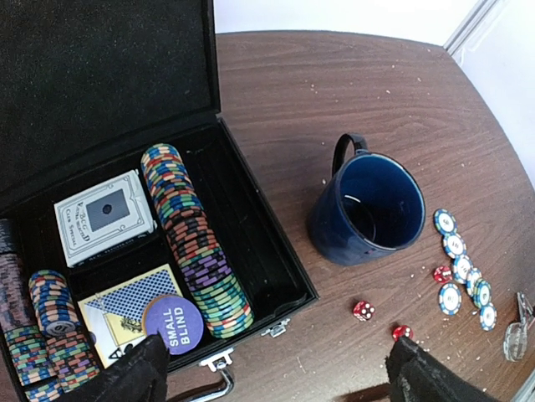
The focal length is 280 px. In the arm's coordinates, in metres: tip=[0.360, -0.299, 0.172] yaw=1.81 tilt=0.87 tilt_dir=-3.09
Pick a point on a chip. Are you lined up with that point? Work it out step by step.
Chip: pixel (450, 293)
Spot straight below the gripper: (244, 339)
Gap right in the picture ≈ 0.256 m
Gap up in the picture ≈ 0.035 m
Picture right, in the arm's axes = (cos(yaw), sin(yaw)) = (cos(1.81), sin(1.81)) = (-0.237, 0.972)
Picture up, in the arm's axes = (-sin(yaw), cos(yaw)) = (-0.972, -0.237)
Move = gap right × picture right + gap up × picture up = 0.256 × (-0.237, 0.972) + 0.035 × (-0.972, -0.237) = (-0.095, 0.241) m
New position = tip + move = (0.360, -0.299) + (-0.095, 0.241) = (0.265, -0.058) m
Length of the move = √((-0.095)² + 0.241²) = 0.259 m
Lined up (within 0.02 m)? 0.259 ≥ 0.02, so no
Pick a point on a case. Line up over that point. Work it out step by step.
Case: pixel (106, 79)
Spot straight below the gripper: (244, 339)
Gap right in the picture ≈ -0.140 m
Gap up in the picture ≈ 0.194 m
Picture right, in the arm's axes = (cos(yaw), sin(yaw)) = (cos(1.81), sin(1.81)) = (-0.237, 0.972)
Picture up, in the arm's axes = (-sin(yaw), cos(yaw)) = (-0.972, -0.237)
Move = gap right × picture right + gap up × picture up = -0.140 × (-0.237, 0.972) + 0.194 × (-0.972, -0.237) = (-0.155, -0.182) m
New position = tip + move = (0.360, -0.299) + (-0.155, -0.182) = (0.205, -0.481) m
Length of the move = √((-0.155)² + (-0.182)²) = 0.239 m
Already lined up (within 0.02 m)? 0.239 ≥ 0.02, so no
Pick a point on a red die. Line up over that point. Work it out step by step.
Red die: pixel (363, 310)
Spot straight below the gripper: (244, 339)
Gap right in the picture ≈ 0.119 m
Gap up in the picture ≈ 0.024 m
Picture right, in the arm's axes = (cos(yaw), sin(yaw)) = (cos(1.81), sin(1.81)) = (-0.237, 0.972)
Picture up, in the arm's axes = (-sin(yaw), cos(yaw)) = (-0.972, -0.237)
Move = gap right × picture right + gap up × picture up = 0.119 × (-0.237, 0.972) + 0.024 × (-0.972, -0.237) = (-0.052, 0.110) m
New position = tip + move = (0.360, -0.299) + (-0.052, 0.110) = (0.308, -0.189) m
Length of the move = √((-0.052)² + 0.110²) = 0.122 m
Already lined up (within 0.02 m)? 0.122 ≥ 0.02, so no
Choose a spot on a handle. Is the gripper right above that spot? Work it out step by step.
Handle: pixel (359, 142)
Spot straight below the gripper: (244, 339)
Gap right in the picture ≈ 0.096 m
Gap up in the picture ≈ 0.168 m
Picture right, in the arm's axes = (cos(yaw), sin(yaw)) = (cos(1.81), sin(1.81)) = (-0.237, 0.972)
Picture up, in the arm's axes = (-sin(yaw), cos(yaw)) = (-0.972, -0.237)
Move = gap right × picture right + gap up × picture up = 0.096 × (-0.237, 0.972) + 0.168 × (-0.972, -0.237) = (-0.186, 0.053) m
New position = tip + move = (0.360, -0.299) + (-0.186, 0.053) = (0.174, -0.246) m
Length of the move = √((-0.186)² + 0.053²) = 0.193 m
Lined up (within 0.02 m)? 0.193 ≥ 0.02, so no
